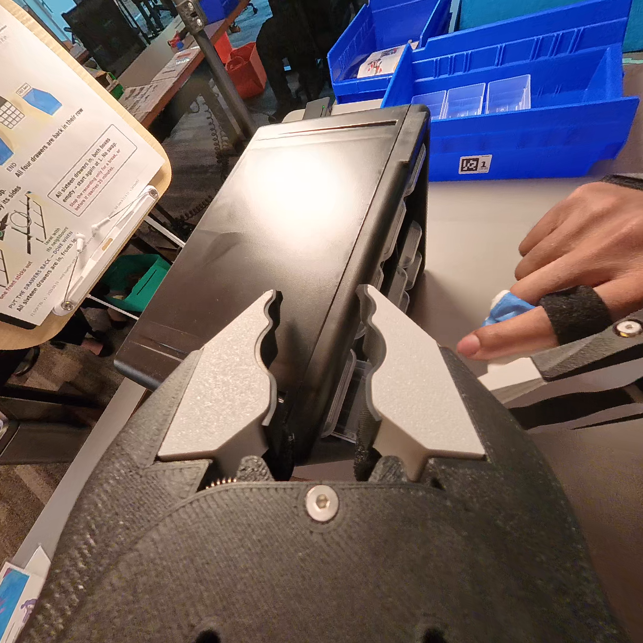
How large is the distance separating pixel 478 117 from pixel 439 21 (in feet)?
1.606

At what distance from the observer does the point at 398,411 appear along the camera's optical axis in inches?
2.83

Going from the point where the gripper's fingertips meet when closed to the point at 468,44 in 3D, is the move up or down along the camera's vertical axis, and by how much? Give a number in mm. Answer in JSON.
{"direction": "up", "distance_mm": 421}

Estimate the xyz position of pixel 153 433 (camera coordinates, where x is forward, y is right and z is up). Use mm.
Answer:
(67, -42, -28)

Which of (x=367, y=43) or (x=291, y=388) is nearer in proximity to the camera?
(x=291, y=388)

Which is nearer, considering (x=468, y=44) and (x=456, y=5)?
(x=468, y=44)

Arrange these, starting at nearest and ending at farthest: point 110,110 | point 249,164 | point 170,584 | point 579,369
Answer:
point 170,584
point 579,369
point 249,164
point 110,110

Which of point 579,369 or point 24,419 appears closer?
point 579,369

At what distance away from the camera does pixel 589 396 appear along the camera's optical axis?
0.504ft

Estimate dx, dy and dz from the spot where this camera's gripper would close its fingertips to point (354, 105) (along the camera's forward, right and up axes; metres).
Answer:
(0.462, 0.074, 0.475)

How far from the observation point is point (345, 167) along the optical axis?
0.648 ft

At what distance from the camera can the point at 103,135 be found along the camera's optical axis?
350 mm

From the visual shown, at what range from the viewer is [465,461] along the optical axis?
0.061 meters

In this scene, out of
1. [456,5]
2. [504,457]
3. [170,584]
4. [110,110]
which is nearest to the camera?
[170,584]

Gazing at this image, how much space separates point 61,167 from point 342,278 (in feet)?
1.308

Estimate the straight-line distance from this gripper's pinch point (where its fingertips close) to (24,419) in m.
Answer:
2.009

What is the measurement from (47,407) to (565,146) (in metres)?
2.338

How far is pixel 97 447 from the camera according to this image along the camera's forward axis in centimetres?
43.3

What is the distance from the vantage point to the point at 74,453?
1.546m

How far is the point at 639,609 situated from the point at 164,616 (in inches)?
14.22

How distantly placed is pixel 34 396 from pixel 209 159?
2.233 meters

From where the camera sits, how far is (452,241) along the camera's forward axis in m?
0.389

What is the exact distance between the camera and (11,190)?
0.298m

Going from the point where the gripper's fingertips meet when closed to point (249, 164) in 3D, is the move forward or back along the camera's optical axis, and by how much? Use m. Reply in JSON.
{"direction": "forward", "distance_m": 0.086}

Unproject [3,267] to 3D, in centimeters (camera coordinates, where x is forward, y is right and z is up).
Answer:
(30.3, -35.7, 6.0)

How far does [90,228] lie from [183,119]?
12.466 ft

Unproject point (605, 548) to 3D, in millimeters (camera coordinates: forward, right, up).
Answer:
(224, 236, -188)
